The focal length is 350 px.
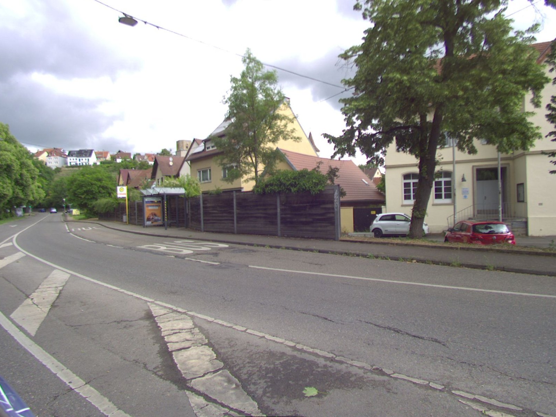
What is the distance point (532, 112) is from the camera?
12339 millimetres

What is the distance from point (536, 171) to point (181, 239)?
773 inches

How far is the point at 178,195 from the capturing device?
22433 mm

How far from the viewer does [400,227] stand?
2217 centimetres

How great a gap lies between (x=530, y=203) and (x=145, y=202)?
24.6 meters

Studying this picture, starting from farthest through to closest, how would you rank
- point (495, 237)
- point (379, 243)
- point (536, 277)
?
point (495, 237) > point (379, 243) > point (536, 277)

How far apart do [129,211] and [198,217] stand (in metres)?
14.4

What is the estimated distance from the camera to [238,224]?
17083mm

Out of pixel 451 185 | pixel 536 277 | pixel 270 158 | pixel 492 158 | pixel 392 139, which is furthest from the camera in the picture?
pixel 451 185

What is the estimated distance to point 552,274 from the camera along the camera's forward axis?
7070mm

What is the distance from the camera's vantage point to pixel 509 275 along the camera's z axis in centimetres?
718

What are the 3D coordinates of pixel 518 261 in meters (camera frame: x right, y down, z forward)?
(5.49, 1.17, 8.08)

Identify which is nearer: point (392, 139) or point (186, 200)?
point (392, 139)

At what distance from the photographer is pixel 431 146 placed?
13042 millimetres

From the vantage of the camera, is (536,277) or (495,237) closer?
(536,277)

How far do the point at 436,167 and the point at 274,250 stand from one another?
22.2 feet

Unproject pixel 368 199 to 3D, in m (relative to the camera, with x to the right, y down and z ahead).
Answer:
(8.30, -0.75, 32.02)

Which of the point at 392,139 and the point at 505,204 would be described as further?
the point at 505,204

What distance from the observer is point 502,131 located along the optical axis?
13563 millimetres

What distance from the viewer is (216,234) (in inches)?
720

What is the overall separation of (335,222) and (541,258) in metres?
6.27

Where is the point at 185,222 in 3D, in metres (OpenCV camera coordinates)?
(-6.48, 0.97, 24.00)

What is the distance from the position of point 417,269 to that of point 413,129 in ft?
29.1
